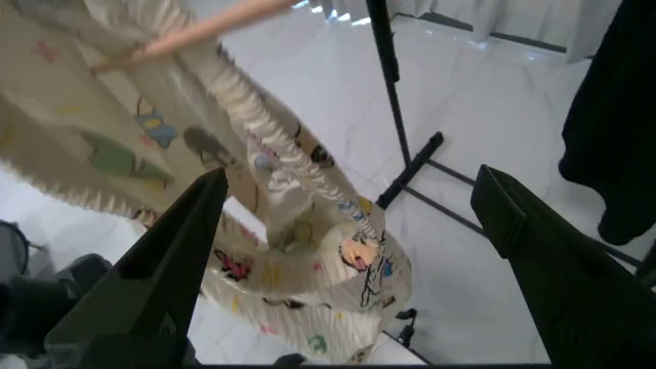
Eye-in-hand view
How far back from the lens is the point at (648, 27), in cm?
Somewhere near 45.7 centimeters.
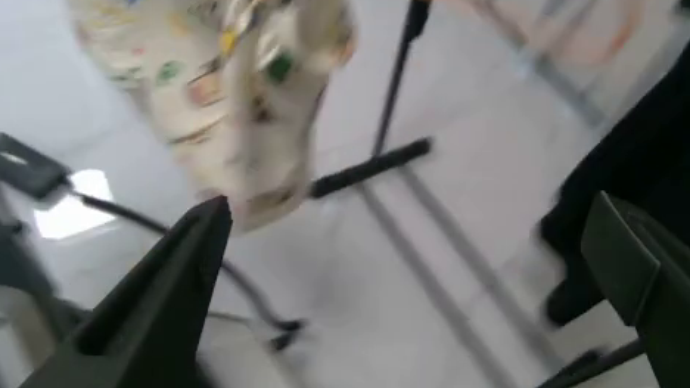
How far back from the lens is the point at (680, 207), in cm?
Somewhere near 51.0 centimeters.
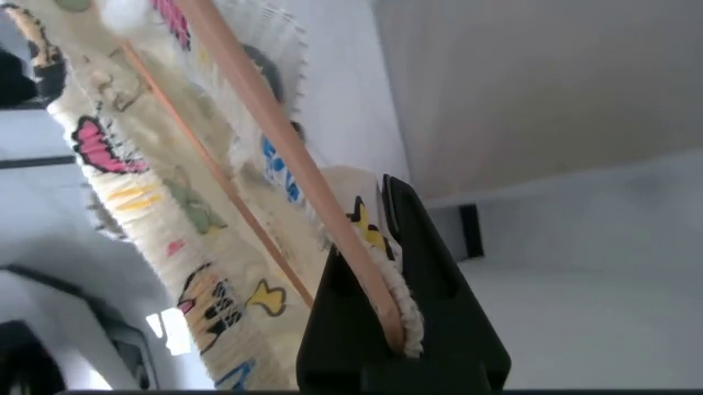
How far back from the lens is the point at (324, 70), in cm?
Somewhere near 121.7 centimeters.
